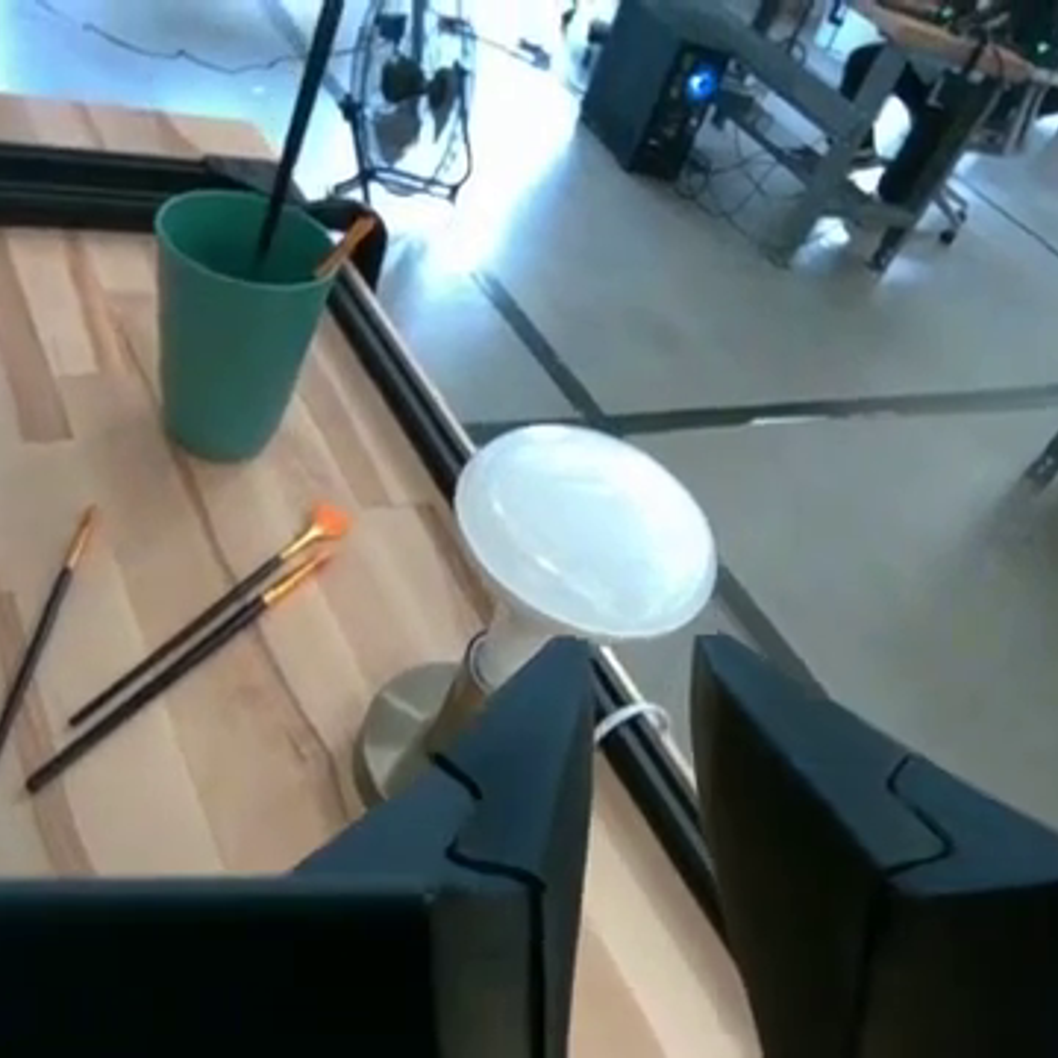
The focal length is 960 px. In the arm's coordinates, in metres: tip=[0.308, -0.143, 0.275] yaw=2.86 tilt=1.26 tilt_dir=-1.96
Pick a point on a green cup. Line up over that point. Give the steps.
Green cup: pixel (239, 304)
Going straight down, the gripper lands: below the picture
Error right in the picture ≈ -0.118 m
Error up in the picture ≈ 0.333 m
Picture right, in the arm's axes = (cos(yaw), sin(yaw)) = (cos(2.86), sin(2.86)) = (-0.961, 0.278)
Picture up, in the arm's axes = (-sin(yaw), cos(yaw)) = (-0.278, -0.961)
Move = error right × picture right + error up × picture up = -0.118 × (-0.961, 0.278) + 0.333 × (-0.278, -0.961) = (0.021, -0.353) m
Target = tip + move = (0.308, -0.143) + (0.021, -0.353) = (0.329, -0.496) m
Length of the move = √(0.021² + (-0.353)²) = 0.354 m
Lined up already (within 0.02 m)? 0.354 ≥ 0.02, so no
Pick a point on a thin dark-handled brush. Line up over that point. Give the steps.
Thin dark-handled brush: pixel (89, 518)
Going straight down, the gripper lands: below the picture
Error right in the picture ≈ -0.165 m
Error up in the picture ≈ 0.282 m
Picture right, in the arm's axes = (cos(yaw), sin(yaw)) = (cos(2.86), sin(2.86)) = (-0.961, 0.278)
Picture up, in the arm's axes = (-sin(yaw), cos(yaw)) = (-0.278, -0.961)
Move = error right × picture right + error up × picture up = -0.165 × (-0.961, 0.278) + 0.282 × (-0.278, -0.961) = (0.080, -0.317) m
Target = tip + move = (0.308, -0.143) + (0.080, -0.317) = (0.388, -0.460) m
Length of the move = √(0.080² + (-0.317)²) = 0.327 m
Lined up already (within 0.02 m)? 0.327 ≥ 0.02, so no
